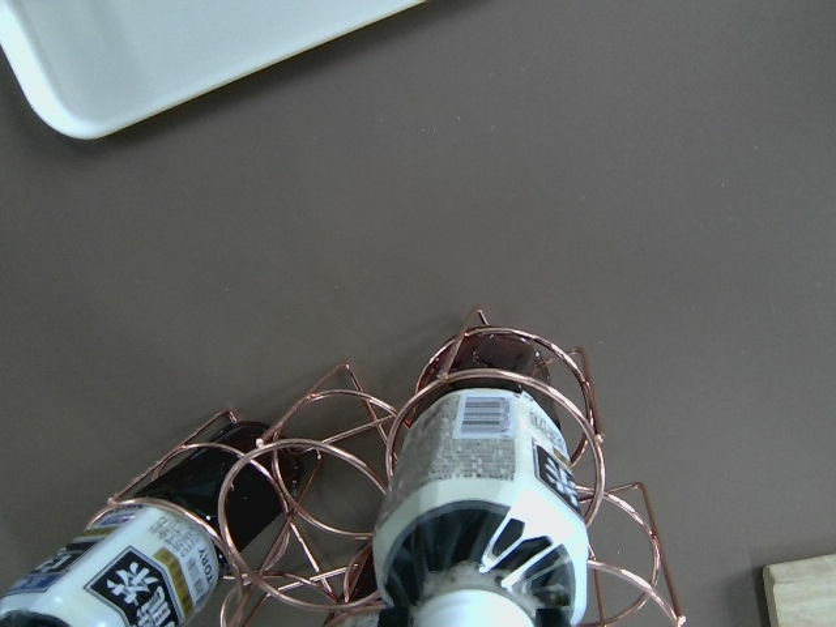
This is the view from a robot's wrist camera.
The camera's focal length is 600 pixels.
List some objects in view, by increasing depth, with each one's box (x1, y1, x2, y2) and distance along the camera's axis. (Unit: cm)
- white plastic tray: [0, 0, 423, 138]; 33.3 cm
- copper wire bottle rack: [97, 310, 686, 627]; 38.7 cm

